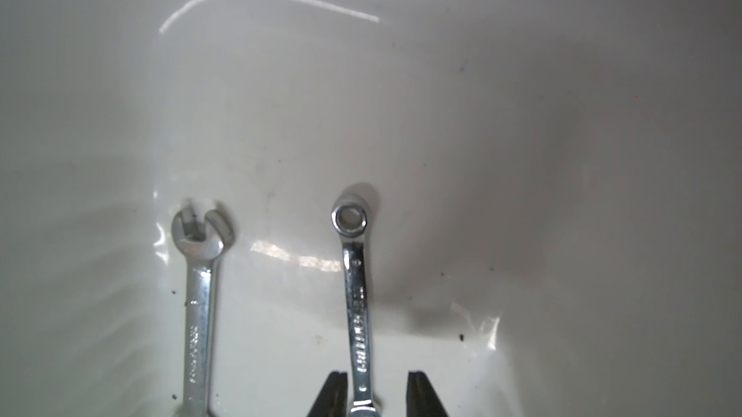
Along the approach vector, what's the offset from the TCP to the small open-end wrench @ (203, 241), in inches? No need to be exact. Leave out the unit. 1
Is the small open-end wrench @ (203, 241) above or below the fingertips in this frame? above
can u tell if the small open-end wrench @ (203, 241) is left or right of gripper left
